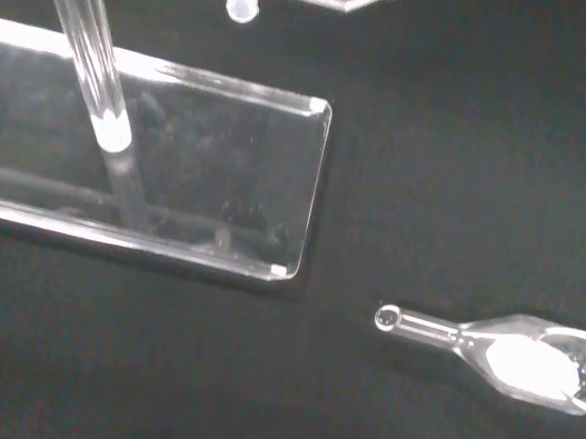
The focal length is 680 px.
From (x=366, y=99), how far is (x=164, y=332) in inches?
6.26

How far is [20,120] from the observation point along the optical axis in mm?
325

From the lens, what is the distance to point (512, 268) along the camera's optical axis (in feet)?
1.09

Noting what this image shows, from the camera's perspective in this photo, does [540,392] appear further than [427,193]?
No

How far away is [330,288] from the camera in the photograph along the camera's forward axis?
1.039 ft

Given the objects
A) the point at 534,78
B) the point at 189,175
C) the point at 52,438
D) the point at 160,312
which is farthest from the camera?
the point at 534,78

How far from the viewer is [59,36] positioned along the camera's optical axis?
13.60 inches

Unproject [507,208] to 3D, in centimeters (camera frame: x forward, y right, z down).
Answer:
(34.4, 10.7, -0.6)

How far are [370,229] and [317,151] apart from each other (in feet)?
0.16

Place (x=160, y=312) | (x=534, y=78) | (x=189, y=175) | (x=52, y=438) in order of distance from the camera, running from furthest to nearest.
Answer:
(x=534, y=78) > (x=189, y=175) > (x=160, y=312) > (x=52, y=438)

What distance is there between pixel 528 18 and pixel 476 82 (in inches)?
2.23

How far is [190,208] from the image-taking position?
0.32m

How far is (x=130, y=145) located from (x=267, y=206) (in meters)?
0.07

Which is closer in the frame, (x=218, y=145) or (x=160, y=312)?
(x=160, y=312)

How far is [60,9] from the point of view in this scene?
0.23m

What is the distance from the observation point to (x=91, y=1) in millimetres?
232

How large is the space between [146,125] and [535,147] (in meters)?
0.20

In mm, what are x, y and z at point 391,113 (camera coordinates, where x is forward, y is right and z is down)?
(356, 52, -55)

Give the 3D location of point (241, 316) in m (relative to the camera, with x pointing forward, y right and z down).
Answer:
(0.306, -0.023, 0.044)

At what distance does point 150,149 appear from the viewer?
0.33m

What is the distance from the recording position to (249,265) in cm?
31.5

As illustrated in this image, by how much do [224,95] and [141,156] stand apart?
0.175 feet
